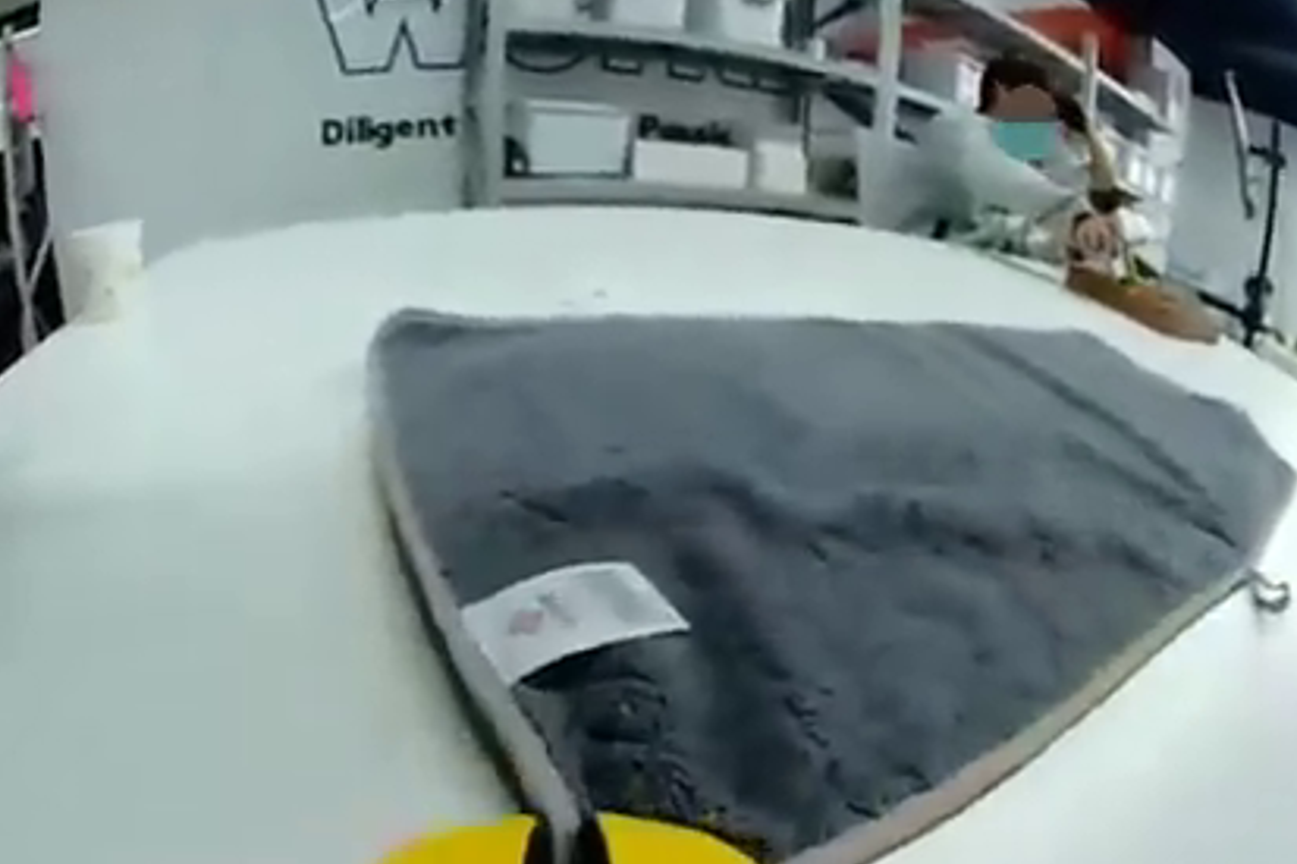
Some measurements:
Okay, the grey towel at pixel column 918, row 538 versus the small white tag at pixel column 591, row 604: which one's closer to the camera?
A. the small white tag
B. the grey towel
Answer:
A
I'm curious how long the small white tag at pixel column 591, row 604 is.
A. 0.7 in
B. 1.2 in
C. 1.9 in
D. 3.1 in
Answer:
C
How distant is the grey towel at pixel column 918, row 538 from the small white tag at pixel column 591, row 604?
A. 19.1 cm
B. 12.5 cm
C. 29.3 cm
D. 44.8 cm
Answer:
B
